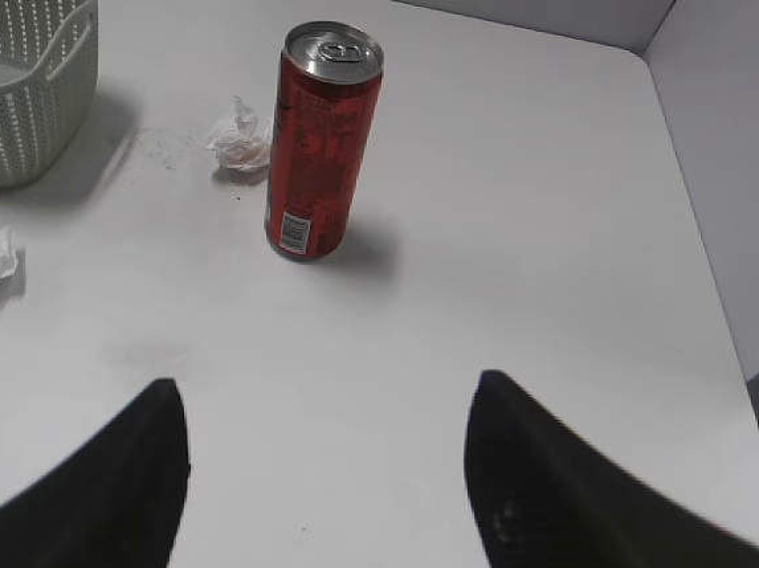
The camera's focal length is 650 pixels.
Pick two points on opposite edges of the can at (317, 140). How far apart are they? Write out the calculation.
Real size ≈ 5.4 cm
Endpoints: (273, 135), (365, 146)
Apparent size = √((365 − 273)² + (146 − 135)²) = 93 px
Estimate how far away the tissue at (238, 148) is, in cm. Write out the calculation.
Real size ≈ 4.2 cm
Endpoints: (225, 167), (259, 119)
Apparent size = √((259 − 225)² + (167 − 119)²) = 59 px
Depth = focal length × real size / apparent size = 650 × 4.2 / 59 = 46.3 cm
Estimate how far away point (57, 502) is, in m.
0.079
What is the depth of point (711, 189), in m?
0.519
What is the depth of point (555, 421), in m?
0.100
